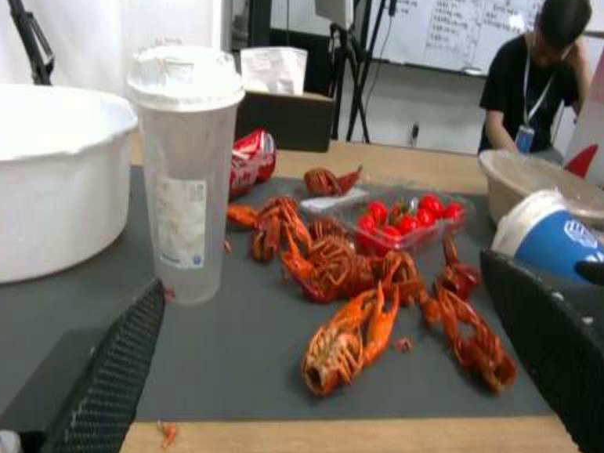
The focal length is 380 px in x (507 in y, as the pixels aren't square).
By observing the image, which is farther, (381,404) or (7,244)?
(7,244)

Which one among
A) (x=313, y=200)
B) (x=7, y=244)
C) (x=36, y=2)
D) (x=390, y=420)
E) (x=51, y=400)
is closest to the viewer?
(x=51, y=400)

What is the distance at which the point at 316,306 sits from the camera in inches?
13.50

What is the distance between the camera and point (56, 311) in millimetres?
292

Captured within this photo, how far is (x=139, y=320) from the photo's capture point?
101mm

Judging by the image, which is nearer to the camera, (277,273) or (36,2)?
(277,273)

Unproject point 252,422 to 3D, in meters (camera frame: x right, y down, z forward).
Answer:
(-0.032, 0.094, 0.239)

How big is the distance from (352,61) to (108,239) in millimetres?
1884

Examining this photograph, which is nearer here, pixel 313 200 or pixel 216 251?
pixel 216 251

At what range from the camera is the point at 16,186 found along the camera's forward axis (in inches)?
10.90

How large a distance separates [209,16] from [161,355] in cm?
57.2

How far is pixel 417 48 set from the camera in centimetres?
265.9

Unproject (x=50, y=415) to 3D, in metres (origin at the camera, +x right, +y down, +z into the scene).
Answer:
(-0.046, 0.026, 0.066)

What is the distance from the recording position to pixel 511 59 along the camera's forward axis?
2.008 m

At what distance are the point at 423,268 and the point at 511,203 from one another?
15.9 cm

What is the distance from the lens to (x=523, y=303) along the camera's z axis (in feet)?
0.327

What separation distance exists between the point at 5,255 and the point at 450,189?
633 millimetres

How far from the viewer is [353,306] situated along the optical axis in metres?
0.326

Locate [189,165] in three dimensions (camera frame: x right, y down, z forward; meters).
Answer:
(-0.083, -0.033, 0.278)

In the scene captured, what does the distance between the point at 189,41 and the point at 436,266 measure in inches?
21.60

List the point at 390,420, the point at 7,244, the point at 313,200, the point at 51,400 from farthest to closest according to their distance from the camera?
1. the point at 313,200
2. the point at 7,244
3. the point at 390,420
4. the point at 51,400

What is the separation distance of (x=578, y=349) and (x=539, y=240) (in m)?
0.312

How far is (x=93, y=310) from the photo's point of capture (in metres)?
0.300
